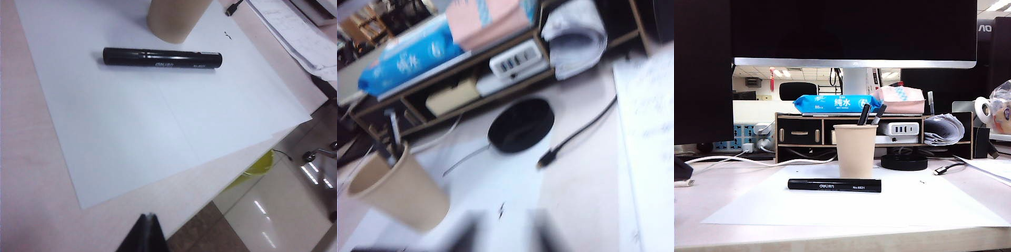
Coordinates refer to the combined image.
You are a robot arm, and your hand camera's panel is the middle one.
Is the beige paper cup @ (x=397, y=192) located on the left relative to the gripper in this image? Yes
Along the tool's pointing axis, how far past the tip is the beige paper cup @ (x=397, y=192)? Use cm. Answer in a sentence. The axial distance from the jaws to the beige paper cup @ (x=397, y=192) is 13.4 centimetres.
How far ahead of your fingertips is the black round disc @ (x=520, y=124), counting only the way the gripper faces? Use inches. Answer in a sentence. Moving straight along its axis, the tool tip reaches the level of the black round disc @ (x=520, y=124) after 10.6 inches.
